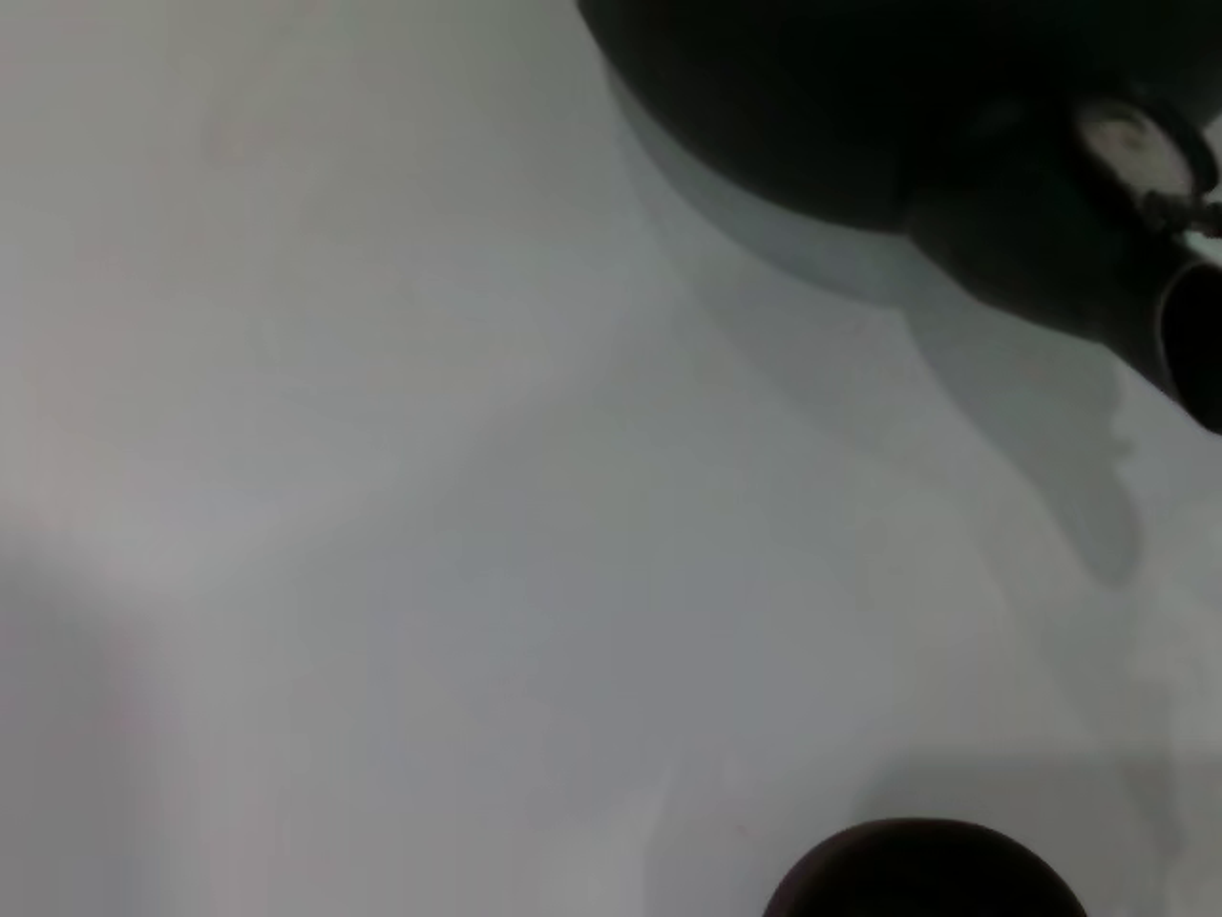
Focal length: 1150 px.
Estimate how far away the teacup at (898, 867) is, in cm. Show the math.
Physical size: about 4.4 cm
Endpoints: (793, 867), (1051, 867)
Size in the image = 1051 - 793 = 258 px
Distance from the camera = focal length * physical size / size in the image = 1150 * 4.4 / 258 = 19.6 cm
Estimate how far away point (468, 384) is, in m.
0.204
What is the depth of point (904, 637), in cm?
20.4
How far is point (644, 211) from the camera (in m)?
0.216
